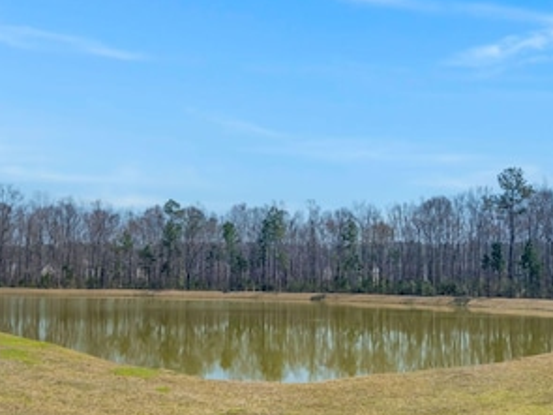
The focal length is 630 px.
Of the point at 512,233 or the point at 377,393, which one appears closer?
the point at 377,393

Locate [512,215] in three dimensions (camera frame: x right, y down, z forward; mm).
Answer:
(26063, 973, 70424)

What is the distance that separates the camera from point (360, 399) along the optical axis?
9786 mm

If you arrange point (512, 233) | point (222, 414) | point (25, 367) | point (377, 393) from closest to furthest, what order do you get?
point (222, 414) → point (377, 393) → point (25, 367) → point (512, 233)

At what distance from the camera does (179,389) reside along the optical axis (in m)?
10.5

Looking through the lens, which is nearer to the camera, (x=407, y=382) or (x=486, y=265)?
(x=407, y=382)

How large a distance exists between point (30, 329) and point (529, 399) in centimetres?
2352

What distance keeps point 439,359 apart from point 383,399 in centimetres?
1173

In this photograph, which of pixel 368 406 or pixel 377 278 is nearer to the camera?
pixel 368 406

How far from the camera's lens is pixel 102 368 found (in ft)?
41.8

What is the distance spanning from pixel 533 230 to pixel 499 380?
69536 millimetres

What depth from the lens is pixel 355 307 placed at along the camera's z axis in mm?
56451

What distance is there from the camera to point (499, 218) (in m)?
74.8

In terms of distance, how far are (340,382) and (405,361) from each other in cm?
906

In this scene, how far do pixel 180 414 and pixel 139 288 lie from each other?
2832 inches

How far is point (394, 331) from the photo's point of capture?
32.6 metres

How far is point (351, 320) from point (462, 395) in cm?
3042

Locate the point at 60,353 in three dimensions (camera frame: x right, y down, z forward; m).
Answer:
(-5.16, 3.52, 14.90)

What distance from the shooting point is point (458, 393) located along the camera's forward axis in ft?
33.2

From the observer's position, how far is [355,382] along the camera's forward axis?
11630mm

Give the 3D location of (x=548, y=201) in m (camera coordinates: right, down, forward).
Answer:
(32.25, -0.51, 75.86)

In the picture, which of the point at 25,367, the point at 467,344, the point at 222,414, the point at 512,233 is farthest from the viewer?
the point at 512,233

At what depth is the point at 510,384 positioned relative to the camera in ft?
36.1
